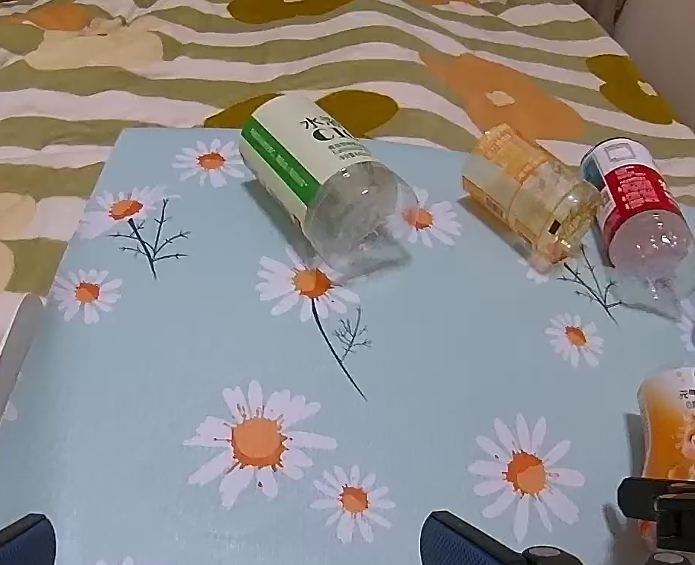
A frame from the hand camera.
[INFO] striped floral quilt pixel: [173, 35]
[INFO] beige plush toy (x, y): Not in frame
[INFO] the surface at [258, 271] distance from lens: 30.8 cm
